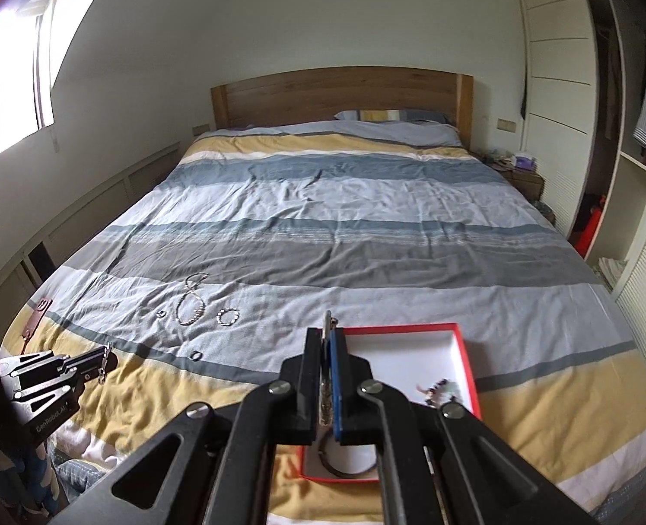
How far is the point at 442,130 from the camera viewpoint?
1.324 metres

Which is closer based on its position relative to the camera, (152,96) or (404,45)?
(404,45)

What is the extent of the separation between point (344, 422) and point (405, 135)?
5.191 feet

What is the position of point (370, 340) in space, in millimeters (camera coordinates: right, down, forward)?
(69, 114, 370)

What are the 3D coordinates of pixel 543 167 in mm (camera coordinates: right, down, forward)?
(1503, -653, 1252)

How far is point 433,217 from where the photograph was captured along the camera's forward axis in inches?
26.50

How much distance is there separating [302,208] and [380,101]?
126.3 cm

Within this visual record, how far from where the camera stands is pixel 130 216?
849mm

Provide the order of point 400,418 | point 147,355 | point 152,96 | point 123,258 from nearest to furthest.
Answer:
1. point 400,418
2. point 147,355
3. point 123,258
4. point 152,96

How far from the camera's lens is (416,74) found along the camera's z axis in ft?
4.420

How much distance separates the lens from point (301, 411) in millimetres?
68

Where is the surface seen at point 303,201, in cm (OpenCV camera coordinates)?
(-5.8, -18.5, 79.0)

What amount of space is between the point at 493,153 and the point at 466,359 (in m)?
1.929

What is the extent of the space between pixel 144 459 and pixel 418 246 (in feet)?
1.944

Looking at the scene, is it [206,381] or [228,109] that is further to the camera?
[228,109]

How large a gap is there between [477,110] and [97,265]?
2266 millimetres

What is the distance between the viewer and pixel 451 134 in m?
1.310

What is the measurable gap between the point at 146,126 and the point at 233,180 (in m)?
1.277

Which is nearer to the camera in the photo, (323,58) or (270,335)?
(270,335)

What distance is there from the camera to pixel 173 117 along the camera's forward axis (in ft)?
5.754

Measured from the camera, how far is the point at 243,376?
343mm

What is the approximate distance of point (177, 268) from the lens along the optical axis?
0.557m

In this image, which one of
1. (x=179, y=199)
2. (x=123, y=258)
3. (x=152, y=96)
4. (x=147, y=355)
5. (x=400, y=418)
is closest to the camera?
(x=400, y=418)
